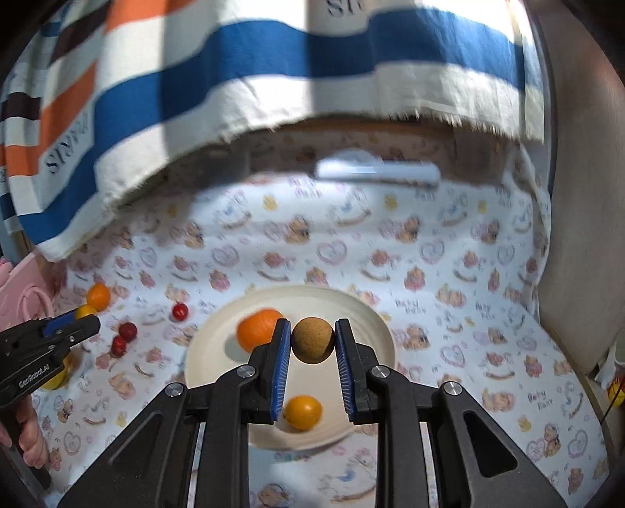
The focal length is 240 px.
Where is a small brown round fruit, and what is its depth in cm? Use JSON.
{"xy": [313, 334], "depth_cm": 11.3}
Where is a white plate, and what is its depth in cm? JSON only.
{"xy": [215, 351], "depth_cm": 22.2}
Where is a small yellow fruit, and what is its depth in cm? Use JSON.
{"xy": [302, 411], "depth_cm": 14.8}
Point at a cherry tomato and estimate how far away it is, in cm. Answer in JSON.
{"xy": [181, 311], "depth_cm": 26.8}
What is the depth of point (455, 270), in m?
0.284
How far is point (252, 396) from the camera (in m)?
0.070
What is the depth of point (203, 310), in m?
0.293
